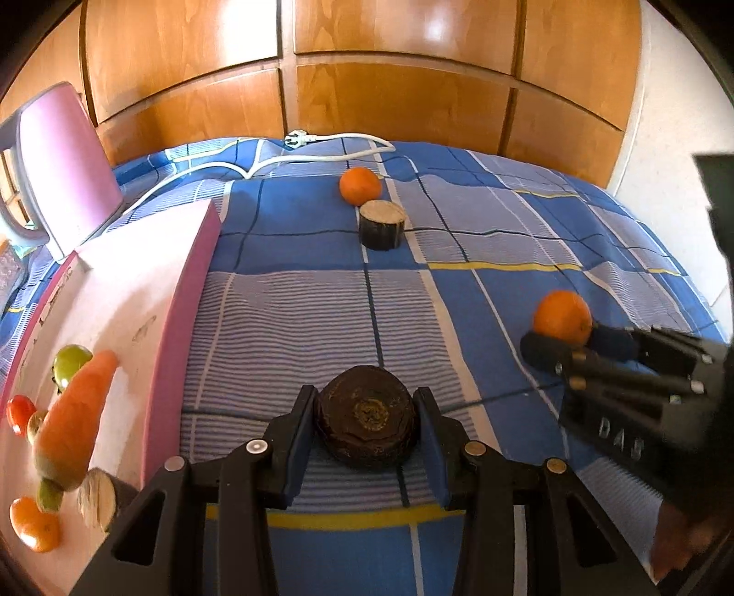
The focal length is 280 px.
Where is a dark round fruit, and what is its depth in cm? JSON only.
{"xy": [365, 416], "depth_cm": 9.8}
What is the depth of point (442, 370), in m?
0.135
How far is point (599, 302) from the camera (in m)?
0.173
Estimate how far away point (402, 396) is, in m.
0.104
